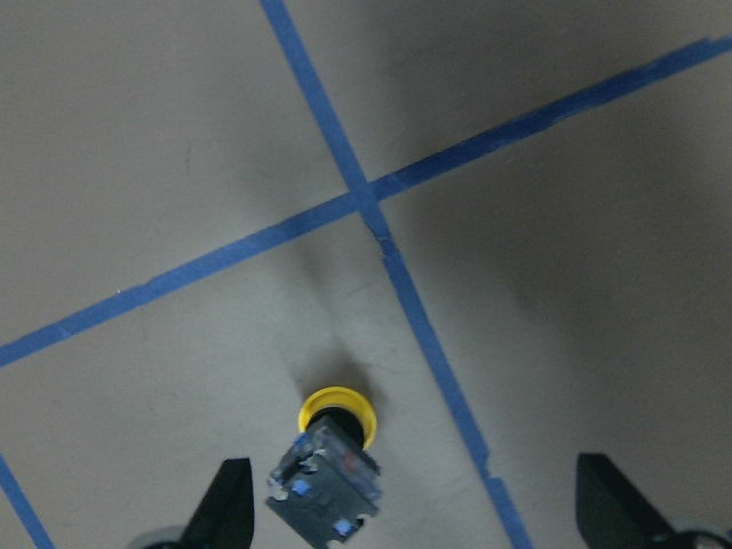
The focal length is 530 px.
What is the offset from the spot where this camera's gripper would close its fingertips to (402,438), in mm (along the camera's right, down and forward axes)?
(4, 26, 113)

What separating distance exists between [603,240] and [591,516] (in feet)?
0.501

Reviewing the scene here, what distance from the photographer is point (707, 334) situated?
0.260 meters

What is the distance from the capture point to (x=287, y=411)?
273 millimetres

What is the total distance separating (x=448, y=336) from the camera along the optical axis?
264 millimetres

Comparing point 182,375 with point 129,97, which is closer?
point 129,97

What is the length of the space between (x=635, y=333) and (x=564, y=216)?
6.8 centimetres

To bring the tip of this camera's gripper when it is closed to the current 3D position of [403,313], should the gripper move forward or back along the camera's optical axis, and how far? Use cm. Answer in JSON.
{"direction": "forward", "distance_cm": 10.3}

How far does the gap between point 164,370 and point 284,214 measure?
4.02 inches

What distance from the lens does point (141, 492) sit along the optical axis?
11.16 inches

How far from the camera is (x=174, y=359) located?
271 millimetres

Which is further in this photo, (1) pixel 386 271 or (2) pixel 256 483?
(2) pixel 256 483

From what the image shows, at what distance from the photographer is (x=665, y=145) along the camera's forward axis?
9.71 inches

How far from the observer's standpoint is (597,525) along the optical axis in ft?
0.431

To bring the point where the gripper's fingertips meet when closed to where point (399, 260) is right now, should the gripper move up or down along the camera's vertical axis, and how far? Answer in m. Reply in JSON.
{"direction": "up", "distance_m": 0.066}

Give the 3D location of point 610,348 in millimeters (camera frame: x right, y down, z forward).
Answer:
(119, 35, 262)

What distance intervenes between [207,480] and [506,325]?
17.6 centimetres

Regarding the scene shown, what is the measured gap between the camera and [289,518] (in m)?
0.206

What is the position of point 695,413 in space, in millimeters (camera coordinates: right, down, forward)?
(164, 69, 266)

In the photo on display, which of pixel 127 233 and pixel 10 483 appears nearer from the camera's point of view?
pixel 127 233

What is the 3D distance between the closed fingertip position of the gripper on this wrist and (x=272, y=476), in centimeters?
7.3

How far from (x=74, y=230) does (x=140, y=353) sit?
69mm

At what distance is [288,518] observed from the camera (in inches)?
8.10

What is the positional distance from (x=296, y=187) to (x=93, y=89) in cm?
10.7

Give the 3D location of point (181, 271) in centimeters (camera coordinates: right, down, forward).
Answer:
(-9.4, -0.3, 26.4)
